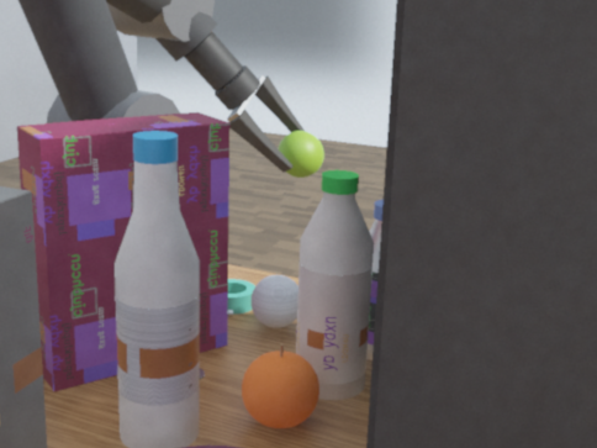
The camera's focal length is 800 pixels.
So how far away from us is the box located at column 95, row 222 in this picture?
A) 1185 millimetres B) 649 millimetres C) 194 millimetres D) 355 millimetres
B)
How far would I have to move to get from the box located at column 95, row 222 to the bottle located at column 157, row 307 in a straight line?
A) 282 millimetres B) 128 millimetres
B)
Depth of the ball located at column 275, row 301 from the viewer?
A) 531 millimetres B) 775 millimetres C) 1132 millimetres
B)
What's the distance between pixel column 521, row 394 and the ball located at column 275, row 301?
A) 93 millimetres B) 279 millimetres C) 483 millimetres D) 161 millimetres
C)
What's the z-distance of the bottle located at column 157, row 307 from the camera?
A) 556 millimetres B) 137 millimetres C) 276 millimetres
A)
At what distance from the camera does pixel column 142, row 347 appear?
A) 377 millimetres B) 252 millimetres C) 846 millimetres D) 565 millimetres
D)
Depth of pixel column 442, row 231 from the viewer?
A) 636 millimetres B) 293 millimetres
B)
